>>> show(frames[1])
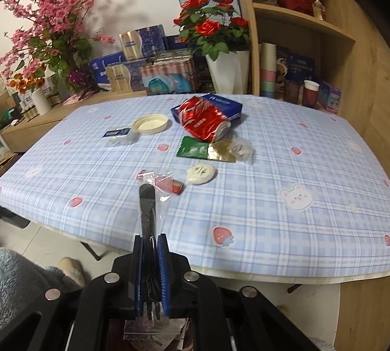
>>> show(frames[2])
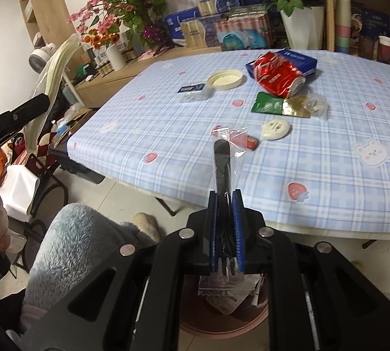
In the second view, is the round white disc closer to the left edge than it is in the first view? no
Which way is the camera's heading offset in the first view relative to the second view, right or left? right
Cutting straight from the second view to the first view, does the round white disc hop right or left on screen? left
